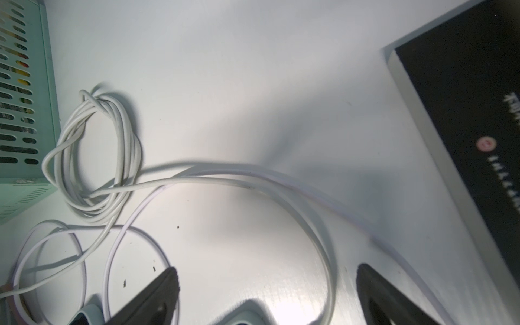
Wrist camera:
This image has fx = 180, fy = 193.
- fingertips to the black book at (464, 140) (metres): 0.12
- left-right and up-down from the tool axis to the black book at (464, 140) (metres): 0.10 to the right and 0.06 up
